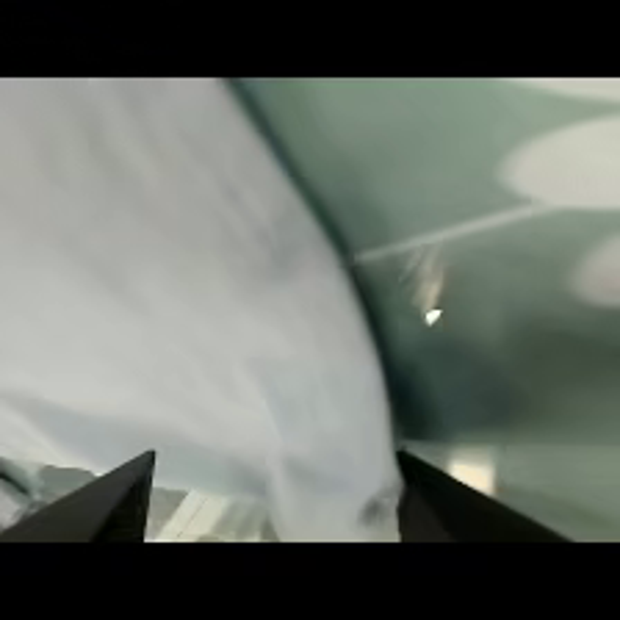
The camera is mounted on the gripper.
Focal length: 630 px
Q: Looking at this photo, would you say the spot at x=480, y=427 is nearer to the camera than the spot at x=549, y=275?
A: no
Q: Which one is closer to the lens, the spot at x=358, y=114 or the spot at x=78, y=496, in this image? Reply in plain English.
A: Going with the spot at x=358, y=114.
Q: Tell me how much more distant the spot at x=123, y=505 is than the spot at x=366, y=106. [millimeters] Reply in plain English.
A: Looks like 40 mm.
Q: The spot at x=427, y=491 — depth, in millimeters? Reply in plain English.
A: Approximately 167 mm.
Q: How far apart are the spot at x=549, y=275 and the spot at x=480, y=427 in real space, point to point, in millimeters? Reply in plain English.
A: ~56 mm
